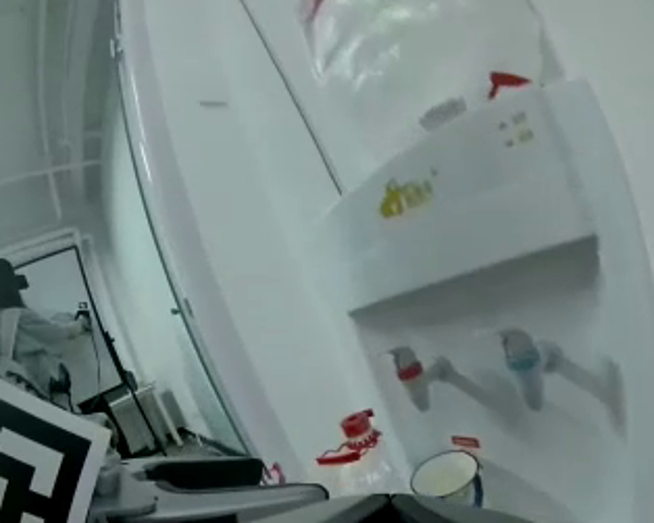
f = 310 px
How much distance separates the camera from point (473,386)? ~264 millimetres
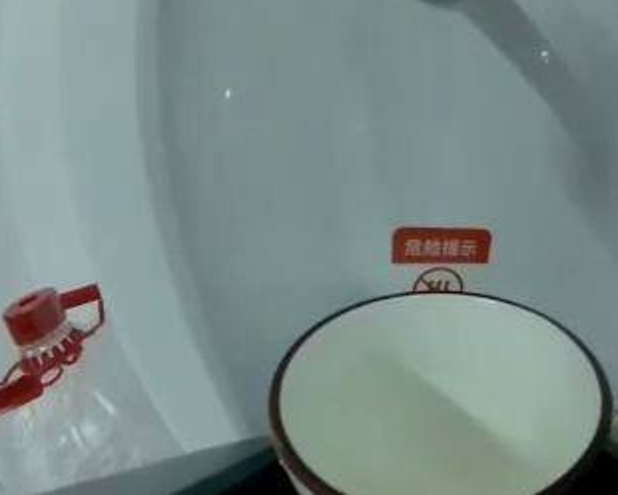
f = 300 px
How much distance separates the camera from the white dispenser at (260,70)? ~78 millimetres
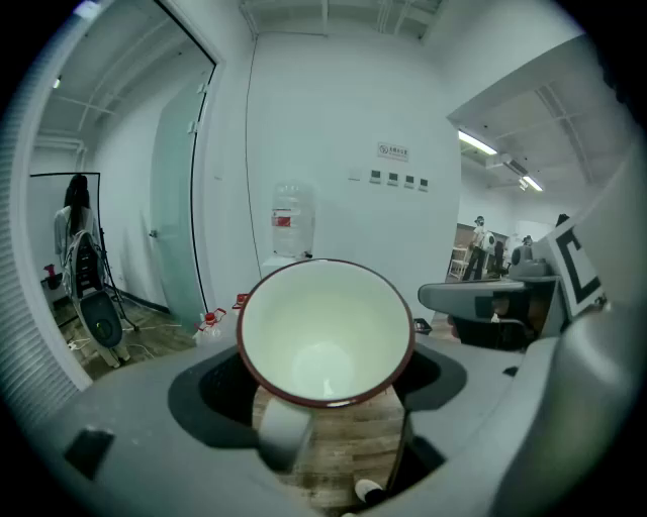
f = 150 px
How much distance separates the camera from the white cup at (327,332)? ~86 millimetres
